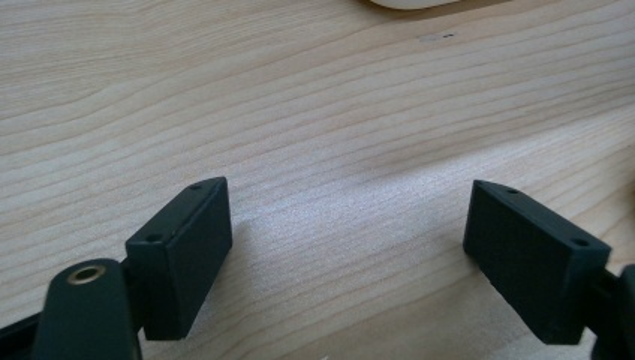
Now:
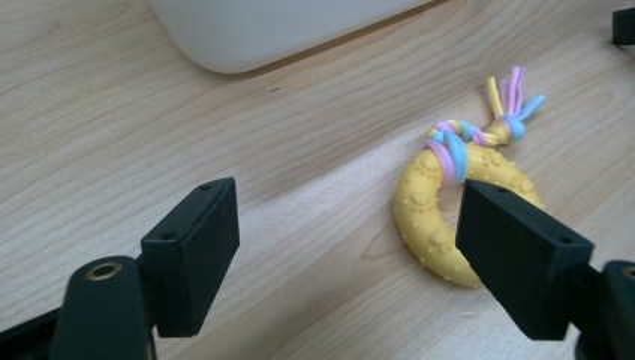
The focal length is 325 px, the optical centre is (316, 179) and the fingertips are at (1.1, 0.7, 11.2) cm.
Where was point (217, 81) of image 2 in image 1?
[380, 19]
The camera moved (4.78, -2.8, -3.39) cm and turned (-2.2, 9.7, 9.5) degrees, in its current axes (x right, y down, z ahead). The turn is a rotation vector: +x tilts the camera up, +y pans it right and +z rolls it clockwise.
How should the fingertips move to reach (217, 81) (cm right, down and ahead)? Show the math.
In image 1: (380, 19)
Lens distortion: small
Without the rotation = (380, 19) rotated by (2.2, -9.7, -9.5) degrees = (297, 1)
Shift in x = 297 - 217 = 80 px
Pixels from centre = 297 - 316 = -19 px
Depth = (focal length · move right - pixels from centre · move ahead) / shift = (325 · 4.78 - (-19) · (-3.39)) / 80 = (1553.5 - 64.41) / 80 = 1489.09 / 80 = 18.6 cm
Right of the camera = (x - centre x) · depth / focal length = (217 - 316) · 18.6 / 325 = -5.7 cm
Down from the camera = (y - centre y) · depth / focal length = (81 - 179) · 18.6 / 325 = -5.6 cm
From the fingertips = (right, down, depth) - fingertips = (-5.7, -5.6, 18.6) - (1.1, 0.7, 11.2) = (-6.8, -6.3, 7.4) cm
Between the fingers? no
